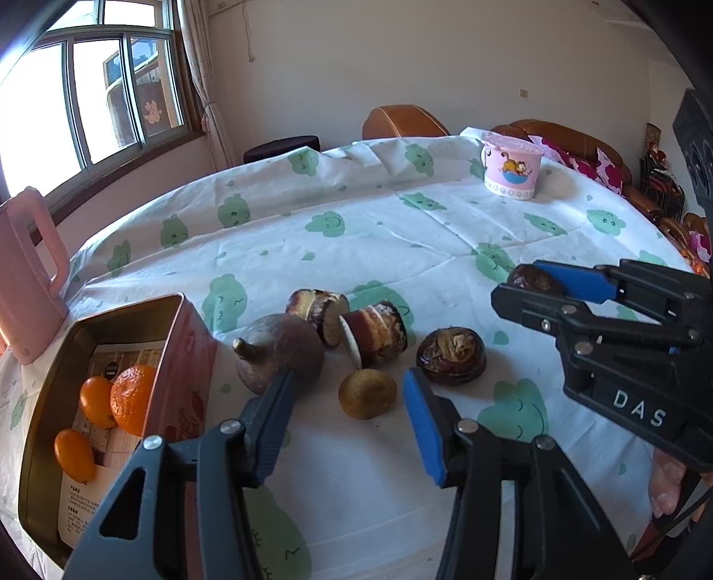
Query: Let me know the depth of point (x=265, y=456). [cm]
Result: About 6.8cm.
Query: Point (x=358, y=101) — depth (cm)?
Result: 184.7cm, roughly.
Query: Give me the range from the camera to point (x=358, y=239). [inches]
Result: Looks like 10.4in.
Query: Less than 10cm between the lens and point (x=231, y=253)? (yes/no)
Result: no
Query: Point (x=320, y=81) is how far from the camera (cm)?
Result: Maybe 170.5cm.
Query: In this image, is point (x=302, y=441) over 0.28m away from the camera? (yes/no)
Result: no
